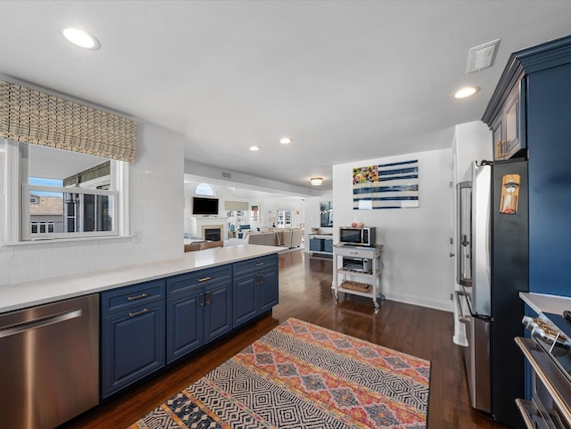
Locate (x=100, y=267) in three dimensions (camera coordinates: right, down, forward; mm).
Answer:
(-1721, 492, 2119)

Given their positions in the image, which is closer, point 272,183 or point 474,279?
point 474,279

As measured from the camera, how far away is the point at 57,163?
1964 millimetres

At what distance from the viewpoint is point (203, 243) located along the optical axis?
553 centimetres

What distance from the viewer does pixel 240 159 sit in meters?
4.08

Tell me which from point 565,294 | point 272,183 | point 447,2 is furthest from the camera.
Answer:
point 272,183

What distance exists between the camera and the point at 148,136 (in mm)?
2505

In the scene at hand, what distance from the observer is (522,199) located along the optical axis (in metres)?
1.55

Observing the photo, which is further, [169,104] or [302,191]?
[302,191]

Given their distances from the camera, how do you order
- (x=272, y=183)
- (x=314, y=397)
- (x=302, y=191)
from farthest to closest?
1. (x=302, y=191)
2. (x=272, y=183)
3. (x=314, y=397)

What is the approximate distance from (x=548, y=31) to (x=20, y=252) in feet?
12.1

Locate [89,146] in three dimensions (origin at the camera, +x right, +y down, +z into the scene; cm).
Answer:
(-173, -60, 201)

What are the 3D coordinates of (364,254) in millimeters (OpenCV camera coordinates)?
(1204, 616, 3666)

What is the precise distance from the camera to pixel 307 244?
8809 mm

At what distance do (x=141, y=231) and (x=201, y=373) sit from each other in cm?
151

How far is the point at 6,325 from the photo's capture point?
4.09ft

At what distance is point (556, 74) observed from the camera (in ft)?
4.83

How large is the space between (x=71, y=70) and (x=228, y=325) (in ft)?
8.44

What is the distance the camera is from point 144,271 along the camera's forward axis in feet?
6.73

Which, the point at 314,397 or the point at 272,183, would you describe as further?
the point at 272,183

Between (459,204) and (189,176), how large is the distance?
13.3ft

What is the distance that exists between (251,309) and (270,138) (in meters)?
2.19

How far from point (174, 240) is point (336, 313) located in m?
2.44
